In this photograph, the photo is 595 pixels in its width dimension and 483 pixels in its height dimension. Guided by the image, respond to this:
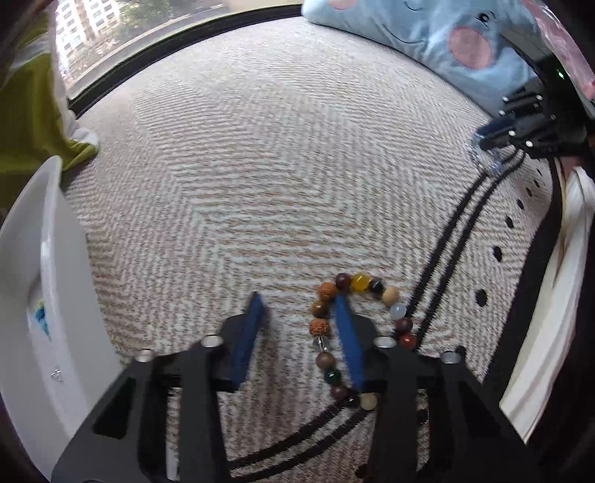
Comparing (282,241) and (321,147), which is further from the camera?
(321,147)

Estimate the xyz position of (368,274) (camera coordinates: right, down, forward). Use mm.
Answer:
(43, 20, 134)

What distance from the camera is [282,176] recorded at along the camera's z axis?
0.524ft

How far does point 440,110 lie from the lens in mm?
206

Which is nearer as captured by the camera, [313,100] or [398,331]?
[398,331]

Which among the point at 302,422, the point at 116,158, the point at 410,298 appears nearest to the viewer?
the point at 302,422

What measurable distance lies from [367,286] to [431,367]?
6.6 centimetres

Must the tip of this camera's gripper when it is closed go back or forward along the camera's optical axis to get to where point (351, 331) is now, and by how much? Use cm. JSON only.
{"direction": "back", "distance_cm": 4.3}

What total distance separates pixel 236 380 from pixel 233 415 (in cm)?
6.7

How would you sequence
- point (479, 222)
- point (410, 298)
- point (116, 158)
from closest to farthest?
point (410, 298), point (479, 222), point (116, 158)

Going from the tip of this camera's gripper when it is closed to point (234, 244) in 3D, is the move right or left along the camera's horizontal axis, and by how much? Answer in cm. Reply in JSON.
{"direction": "left", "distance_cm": 3.9}

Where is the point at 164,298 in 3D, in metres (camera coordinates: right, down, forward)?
(-0.085, 0.036, 0.127)

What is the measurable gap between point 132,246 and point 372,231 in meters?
0.173

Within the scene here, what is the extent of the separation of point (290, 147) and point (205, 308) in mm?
133

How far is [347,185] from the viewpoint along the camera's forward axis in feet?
0.517

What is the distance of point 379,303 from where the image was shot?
0.416ft

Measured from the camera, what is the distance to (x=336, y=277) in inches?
5.16

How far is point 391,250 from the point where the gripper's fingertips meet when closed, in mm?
69

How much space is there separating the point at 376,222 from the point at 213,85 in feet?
0.796

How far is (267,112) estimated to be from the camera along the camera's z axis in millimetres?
189

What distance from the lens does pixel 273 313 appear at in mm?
126

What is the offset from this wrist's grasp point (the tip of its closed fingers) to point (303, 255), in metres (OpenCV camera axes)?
(0.004, -0.027, 0.008)

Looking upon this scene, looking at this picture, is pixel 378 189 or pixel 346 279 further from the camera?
pixel 378 189

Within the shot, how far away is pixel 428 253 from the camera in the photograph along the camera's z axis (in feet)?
0.455

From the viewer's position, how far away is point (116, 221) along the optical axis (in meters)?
0.147

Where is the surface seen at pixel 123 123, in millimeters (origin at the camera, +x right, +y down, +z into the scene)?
(-221, -151, 199)

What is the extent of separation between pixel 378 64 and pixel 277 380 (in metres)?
0.383
